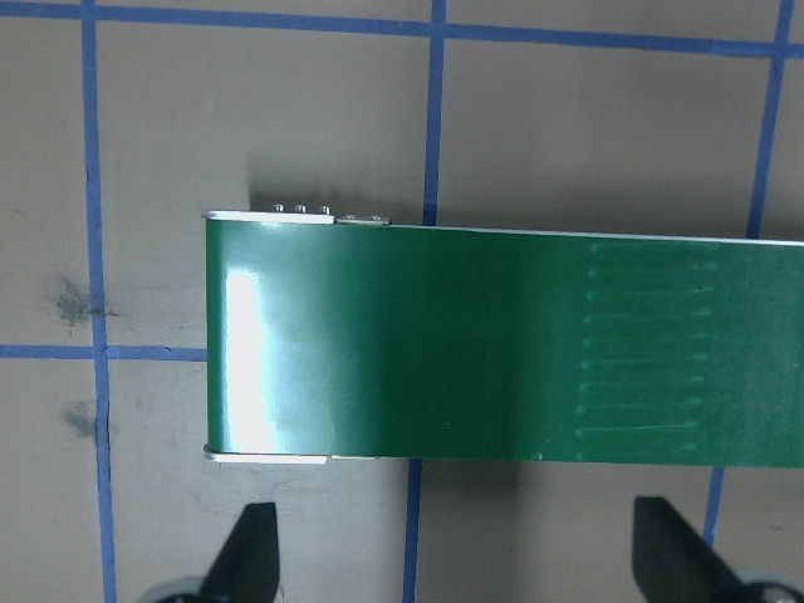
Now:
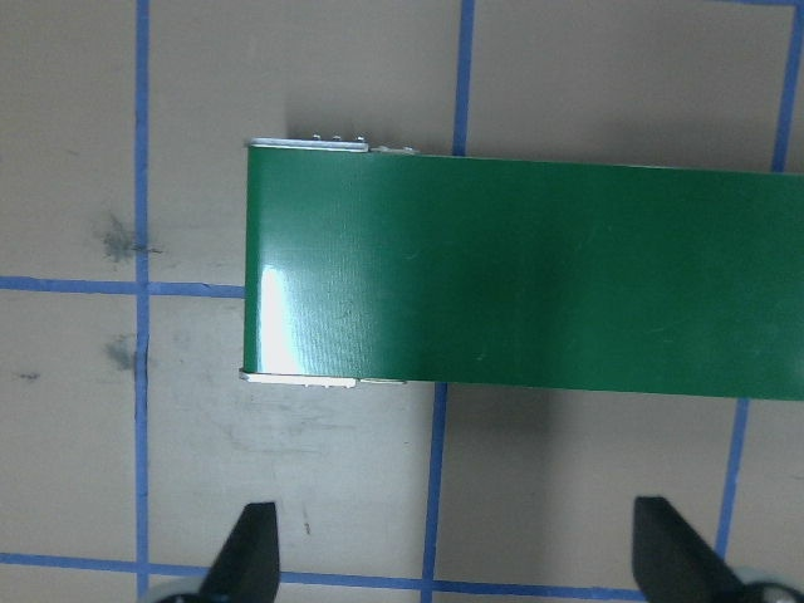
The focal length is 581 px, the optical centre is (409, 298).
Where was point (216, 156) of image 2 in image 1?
[175, 215]
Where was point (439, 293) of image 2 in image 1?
[409, 367]
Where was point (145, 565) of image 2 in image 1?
out of view
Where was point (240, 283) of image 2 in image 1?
[204, 347]
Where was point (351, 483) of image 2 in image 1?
[323, 543]
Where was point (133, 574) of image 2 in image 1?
out of view
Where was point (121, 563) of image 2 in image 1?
out of view
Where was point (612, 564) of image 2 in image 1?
out of view
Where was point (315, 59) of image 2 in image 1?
[278, 114]
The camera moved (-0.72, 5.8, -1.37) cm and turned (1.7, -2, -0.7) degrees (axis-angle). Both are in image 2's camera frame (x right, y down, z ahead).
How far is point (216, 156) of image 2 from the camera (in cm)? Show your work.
Same point in image 1: (175, 215)
Lens distortion: small
With the camera's turn undone = (175, 215) rotated by (-1.7, 2, 0.7) degrees = (200, 231)
Shift in y = 231 − 156 = 75 px
Pixels from centre = 231 − 298 = -67 px
Depth = (focal length × move down − pixels from centre × move ahead) / shift = (581 × 5.8 − (-67) × (-1.37)) / 75 = (3369.8 − 91.79) / 75 = 3278.01 / 75 = 43.7 cm
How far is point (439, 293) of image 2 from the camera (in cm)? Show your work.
Same point in image 1: (409, 367)
Lens distortion: small
With the camera's turn undone = (409, 367) rotated by (-1.7, 2, 0.7) degrees = (428, 385)
Shift in y = 385 − 293 = 92 px
Pixels from centre = 385 − 298 = 87 px
Depth = (focal length × move down − pixels from centre × move ahead) / shift = (581 × 5.8 − 87 × (-1.37)) / 92 = (3369.8 − (-119.19)) / 92 = 3488.99 / 92 = 37.9 cm
